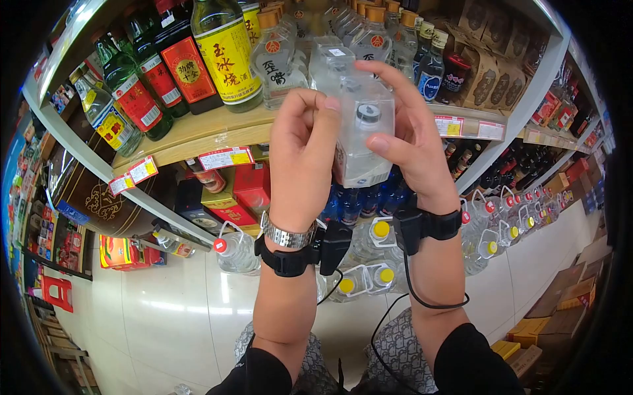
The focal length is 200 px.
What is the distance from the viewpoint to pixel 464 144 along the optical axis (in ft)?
2.058

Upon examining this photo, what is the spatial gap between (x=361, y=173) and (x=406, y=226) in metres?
0.093

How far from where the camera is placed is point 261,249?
213mm

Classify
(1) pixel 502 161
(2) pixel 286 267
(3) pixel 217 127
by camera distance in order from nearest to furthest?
(2) pixel 286 267 → (3) pixel 217 127 → (1) pixel 502 161

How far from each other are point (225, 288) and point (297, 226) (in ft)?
2.552

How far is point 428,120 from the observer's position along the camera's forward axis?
16.2 centimetres

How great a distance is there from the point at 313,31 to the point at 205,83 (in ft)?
0.878

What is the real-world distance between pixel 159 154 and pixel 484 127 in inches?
23.51

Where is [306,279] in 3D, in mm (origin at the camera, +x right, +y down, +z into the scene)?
(-6, 100, 239)

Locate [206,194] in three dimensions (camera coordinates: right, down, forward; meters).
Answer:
(-0.312, -0.016, 0.544)

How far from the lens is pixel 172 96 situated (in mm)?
261

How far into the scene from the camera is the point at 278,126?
0.174m

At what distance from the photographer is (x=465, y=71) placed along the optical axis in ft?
0.644

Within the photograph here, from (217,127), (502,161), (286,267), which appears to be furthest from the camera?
(502,161)

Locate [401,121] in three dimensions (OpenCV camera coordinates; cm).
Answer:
(10.1, -8.8, 19.8)

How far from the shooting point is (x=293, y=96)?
17.3cm

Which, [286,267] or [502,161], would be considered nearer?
[286,267]

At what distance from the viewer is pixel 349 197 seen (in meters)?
0.606

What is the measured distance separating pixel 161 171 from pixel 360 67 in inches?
28.77

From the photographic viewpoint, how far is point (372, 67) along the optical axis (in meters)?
0.146

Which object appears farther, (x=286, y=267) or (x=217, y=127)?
(x=217, y=127)

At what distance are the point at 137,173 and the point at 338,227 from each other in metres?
0.395
